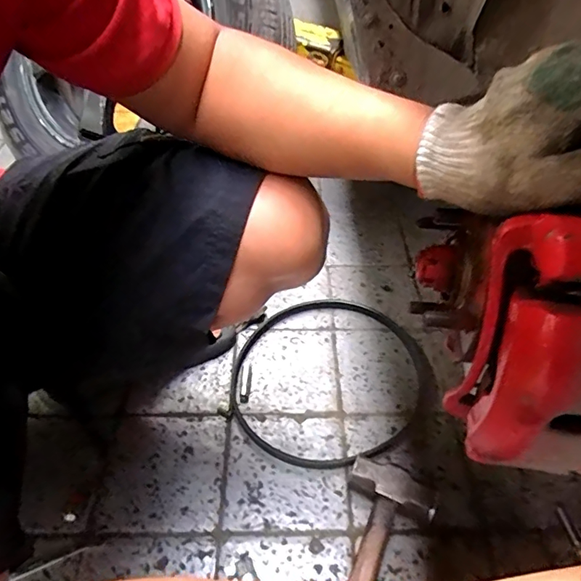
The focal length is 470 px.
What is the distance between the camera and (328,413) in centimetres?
66.2

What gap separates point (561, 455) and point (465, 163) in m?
0.176

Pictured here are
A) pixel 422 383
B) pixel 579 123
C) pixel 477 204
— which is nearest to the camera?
pixel 579 123

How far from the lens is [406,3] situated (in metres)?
0.559

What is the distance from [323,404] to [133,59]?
19.77 inches

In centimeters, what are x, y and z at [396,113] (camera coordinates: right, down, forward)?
(7.0, -11.7, 31.2)

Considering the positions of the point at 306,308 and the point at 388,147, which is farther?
the point at 306,308

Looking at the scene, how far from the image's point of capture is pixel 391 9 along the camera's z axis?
0.552 meters

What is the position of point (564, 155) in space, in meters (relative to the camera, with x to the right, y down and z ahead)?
(0.134, -0.066, 0.230)

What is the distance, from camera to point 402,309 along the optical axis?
31.37 inches

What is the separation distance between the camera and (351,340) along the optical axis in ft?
2.470

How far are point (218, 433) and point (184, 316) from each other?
28.8 cm

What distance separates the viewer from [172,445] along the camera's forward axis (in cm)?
62.5

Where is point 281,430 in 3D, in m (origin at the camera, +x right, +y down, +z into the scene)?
(-0.012, 0.189, 0.640)

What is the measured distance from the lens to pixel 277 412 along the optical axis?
65.9cm

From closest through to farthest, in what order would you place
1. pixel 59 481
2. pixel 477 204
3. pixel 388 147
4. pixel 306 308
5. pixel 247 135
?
pixel 477 204
pixel 388 147
pixel 247 135
pixel 59 481
pixel 306 308

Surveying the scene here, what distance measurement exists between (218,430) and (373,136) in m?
0.466

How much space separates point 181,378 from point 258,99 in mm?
461

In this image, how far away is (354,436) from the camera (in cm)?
63.8

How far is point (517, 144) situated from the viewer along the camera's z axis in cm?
23.6

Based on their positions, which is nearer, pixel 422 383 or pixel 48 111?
pixel 422 383

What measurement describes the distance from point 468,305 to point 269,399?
0.411 m
